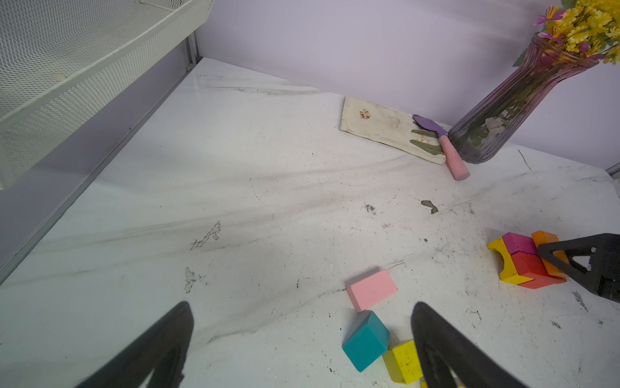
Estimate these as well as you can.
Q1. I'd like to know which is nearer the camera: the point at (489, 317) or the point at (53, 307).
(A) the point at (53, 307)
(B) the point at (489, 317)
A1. A

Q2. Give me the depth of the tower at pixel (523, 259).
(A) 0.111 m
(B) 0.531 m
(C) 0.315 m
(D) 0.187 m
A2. C

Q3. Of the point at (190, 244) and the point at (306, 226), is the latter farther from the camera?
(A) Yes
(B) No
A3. A

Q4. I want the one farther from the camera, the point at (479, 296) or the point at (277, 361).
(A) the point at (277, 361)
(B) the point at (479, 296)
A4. B

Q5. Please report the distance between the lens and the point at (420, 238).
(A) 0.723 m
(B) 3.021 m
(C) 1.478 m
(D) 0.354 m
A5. D

